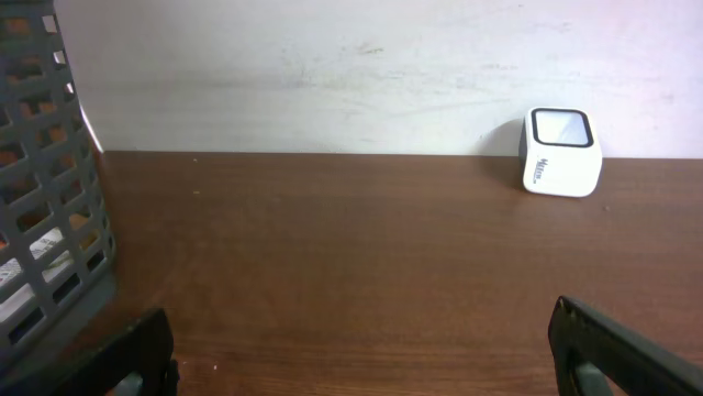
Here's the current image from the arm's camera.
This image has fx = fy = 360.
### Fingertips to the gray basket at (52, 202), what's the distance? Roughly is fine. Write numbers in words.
twenty-seven centimetres

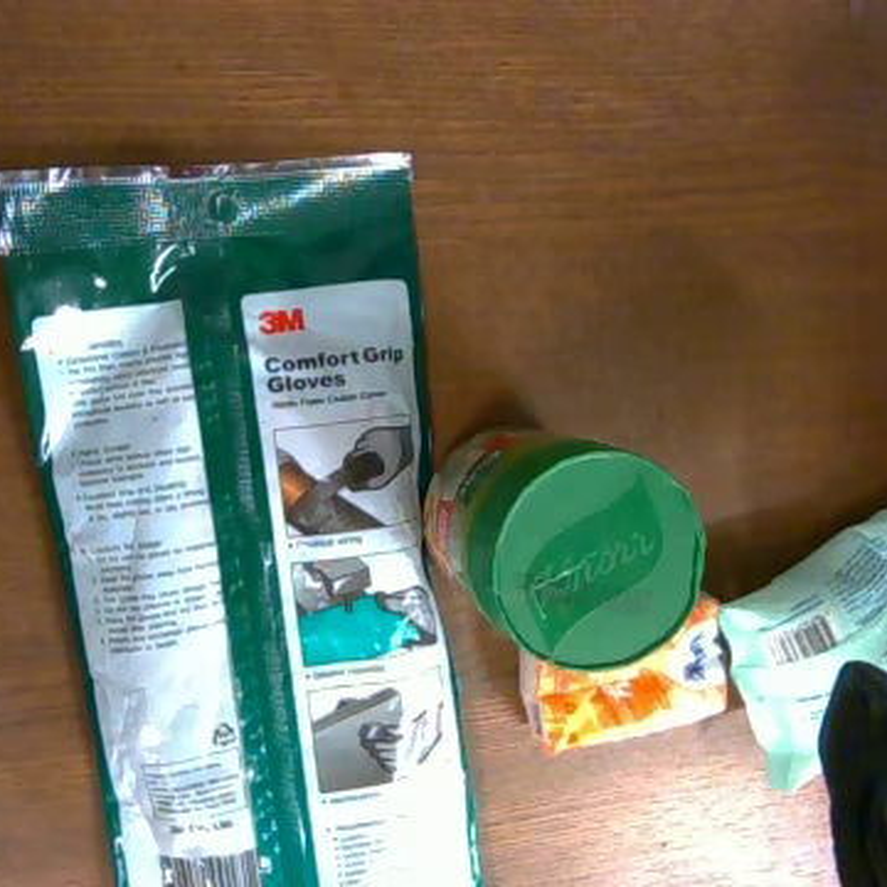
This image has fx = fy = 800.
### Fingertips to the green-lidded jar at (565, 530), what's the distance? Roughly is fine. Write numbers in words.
fourteen centimetres

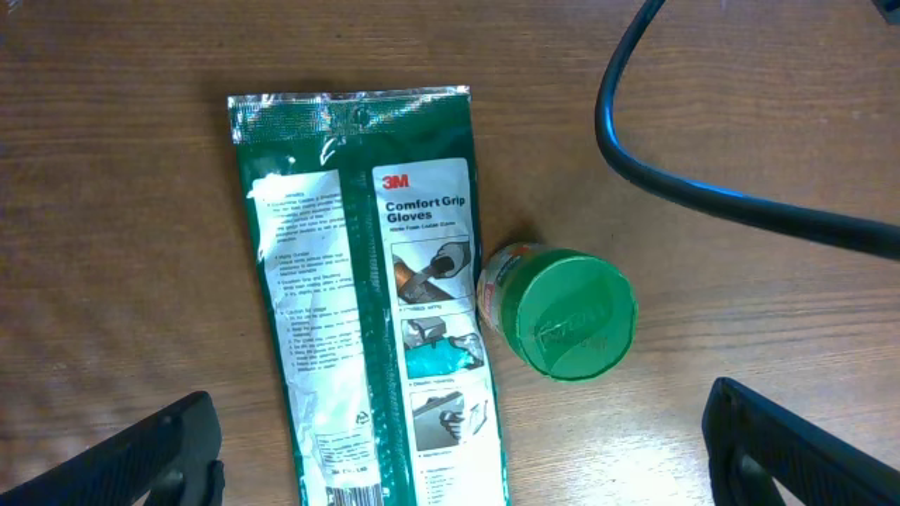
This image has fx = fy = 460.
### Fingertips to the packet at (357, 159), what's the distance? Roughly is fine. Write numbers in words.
twenty-one centimetres

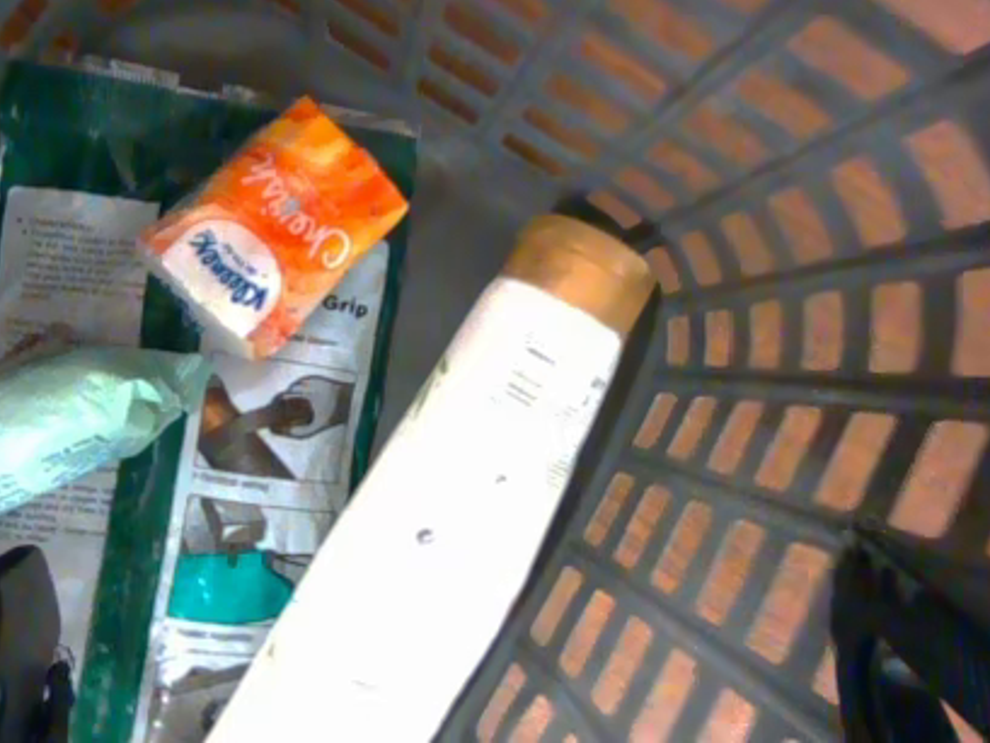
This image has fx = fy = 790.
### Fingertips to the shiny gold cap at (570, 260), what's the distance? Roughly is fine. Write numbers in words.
seventeen centimetres

